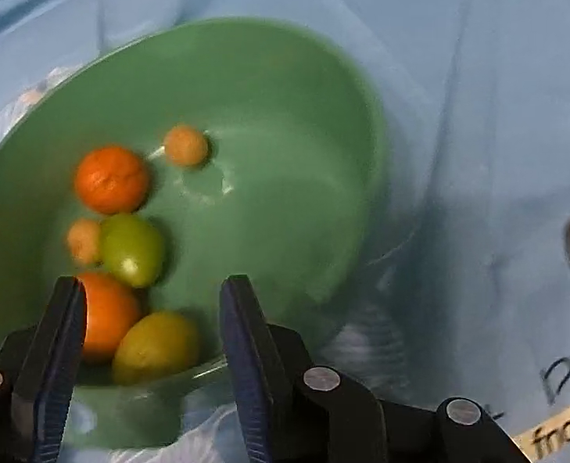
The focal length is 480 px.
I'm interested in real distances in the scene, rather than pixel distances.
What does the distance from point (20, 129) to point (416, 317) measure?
0.228 m

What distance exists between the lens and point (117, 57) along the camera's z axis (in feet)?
0.829

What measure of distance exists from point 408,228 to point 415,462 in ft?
0.556

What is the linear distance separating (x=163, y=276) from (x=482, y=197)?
0.173 m

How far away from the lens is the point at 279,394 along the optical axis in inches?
3.25

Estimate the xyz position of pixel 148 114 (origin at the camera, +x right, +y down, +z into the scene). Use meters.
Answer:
(-0.081, -0.070, 0.275)

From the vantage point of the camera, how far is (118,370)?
0.631ft

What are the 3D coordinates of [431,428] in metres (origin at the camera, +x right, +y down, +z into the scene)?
(0.028, 0.035, 0.080)

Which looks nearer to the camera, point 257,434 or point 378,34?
point 257,434

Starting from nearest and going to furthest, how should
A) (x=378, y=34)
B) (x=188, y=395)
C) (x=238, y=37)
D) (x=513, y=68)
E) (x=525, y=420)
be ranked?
(x=188, y=395), (x=525, y=420), (x=238, y=37), (x=513, y=68), (x=378, y=34)

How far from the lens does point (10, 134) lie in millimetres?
231

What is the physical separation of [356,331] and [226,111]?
0.148 metres

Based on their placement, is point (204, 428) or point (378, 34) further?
point (378, 34)

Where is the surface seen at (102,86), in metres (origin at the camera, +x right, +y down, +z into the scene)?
(-0.105, -0.085, 0.257)

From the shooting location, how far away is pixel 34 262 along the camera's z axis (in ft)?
0.791

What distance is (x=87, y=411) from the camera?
136mm

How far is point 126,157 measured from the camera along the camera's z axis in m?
0.264

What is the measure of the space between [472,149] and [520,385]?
13.1cm

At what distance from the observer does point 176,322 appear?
0.205m

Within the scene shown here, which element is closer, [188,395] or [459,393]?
[188,395]

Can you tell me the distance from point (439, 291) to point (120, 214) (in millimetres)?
166

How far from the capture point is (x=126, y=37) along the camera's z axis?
38.9cm

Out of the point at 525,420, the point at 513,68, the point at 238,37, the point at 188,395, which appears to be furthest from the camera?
the point at 513,68
